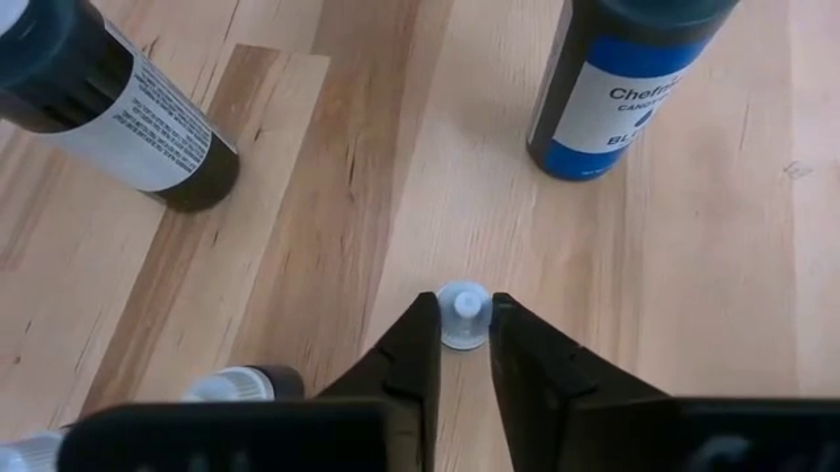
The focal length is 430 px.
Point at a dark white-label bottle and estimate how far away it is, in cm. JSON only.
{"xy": [112, 97], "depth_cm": 10.5}
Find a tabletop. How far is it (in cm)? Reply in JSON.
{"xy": [735, 289], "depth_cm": 14.0}
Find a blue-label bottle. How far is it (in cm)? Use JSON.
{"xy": [617, 92], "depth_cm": 10.5}
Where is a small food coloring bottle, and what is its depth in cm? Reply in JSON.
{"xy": [462, 315], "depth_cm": 9.7}
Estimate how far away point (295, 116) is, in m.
0.17
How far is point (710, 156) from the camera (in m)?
0.15
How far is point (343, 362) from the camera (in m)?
0.14
